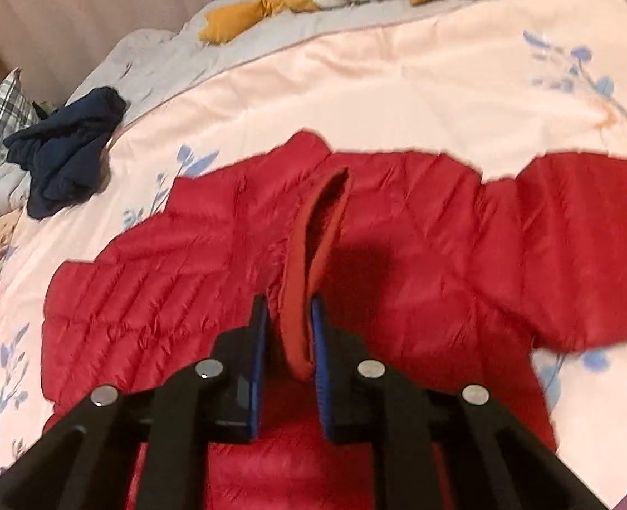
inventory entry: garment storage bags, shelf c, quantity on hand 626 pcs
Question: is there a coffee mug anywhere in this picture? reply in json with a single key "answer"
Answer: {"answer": "no"}

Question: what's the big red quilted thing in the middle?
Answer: it's a red puffer jacket.

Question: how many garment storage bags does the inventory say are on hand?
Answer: the inventory lists 626 pcs of garment storage bags on hand.

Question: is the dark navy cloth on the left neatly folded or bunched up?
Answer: the navy cloth is bunched up in a heap.

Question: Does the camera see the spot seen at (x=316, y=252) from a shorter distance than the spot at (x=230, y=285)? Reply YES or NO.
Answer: YES

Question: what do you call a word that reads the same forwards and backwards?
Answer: a word like that is called a palindrome.

